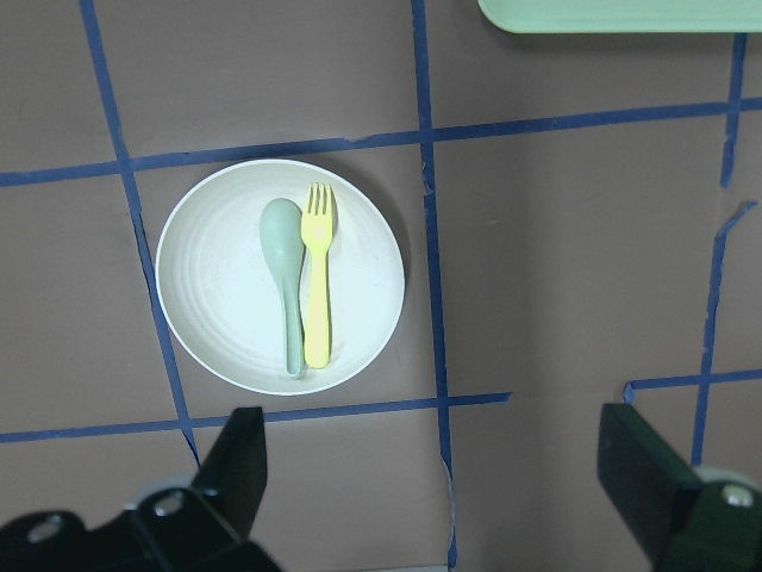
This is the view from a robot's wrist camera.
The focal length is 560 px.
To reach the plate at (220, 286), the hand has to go left.
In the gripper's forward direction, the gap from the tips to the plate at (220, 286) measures 0.307 metres.
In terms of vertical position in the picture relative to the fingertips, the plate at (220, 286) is further up.
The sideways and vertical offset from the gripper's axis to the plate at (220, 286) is 0.161 metres left and 0.028 metres down.
